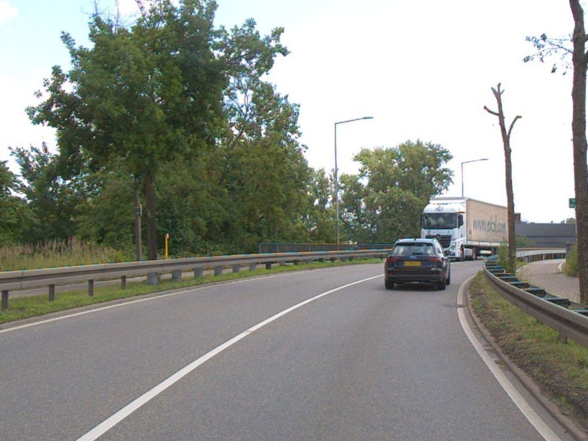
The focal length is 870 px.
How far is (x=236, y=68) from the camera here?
25861 millimetres

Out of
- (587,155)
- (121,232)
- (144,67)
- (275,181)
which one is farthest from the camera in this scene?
(275,181)

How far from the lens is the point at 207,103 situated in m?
25.3

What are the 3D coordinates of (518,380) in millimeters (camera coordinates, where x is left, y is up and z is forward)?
(-2499, -1698, 9493)

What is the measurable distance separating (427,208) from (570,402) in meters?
49.7

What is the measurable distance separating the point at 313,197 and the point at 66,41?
1227 inches

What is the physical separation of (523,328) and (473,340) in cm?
78

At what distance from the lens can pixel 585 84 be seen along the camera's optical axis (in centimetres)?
1247

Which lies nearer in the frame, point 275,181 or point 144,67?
point 144,67

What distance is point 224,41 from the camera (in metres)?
25.6

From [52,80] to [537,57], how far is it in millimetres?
15236

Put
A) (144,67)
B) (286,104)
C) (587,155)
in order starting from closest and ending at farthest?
(587,155) < (144,67) < (286,104)

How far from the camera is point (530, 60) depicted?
12.7 metres

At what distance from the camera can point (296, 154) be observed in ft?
156

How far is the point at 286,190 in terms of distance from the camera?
4652cm

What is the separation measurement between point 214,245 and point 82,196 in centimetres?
906

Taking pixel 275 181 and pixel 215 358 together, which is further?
pixel 275 181

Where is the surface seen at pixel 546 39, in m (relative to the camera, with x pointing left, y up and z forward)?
(-3.62, 2.48, 12.27)

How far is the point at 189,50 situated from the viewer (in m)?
24.8

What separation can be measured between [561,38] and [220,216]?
28486 mm

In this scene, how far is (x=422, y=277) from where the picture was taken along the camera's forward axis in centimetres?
2396

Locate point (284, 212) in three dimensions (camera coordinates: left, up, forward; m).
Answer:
(0.51, 0.41, 46.41)

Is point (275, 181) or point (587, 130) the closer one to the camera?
point (587, 130)
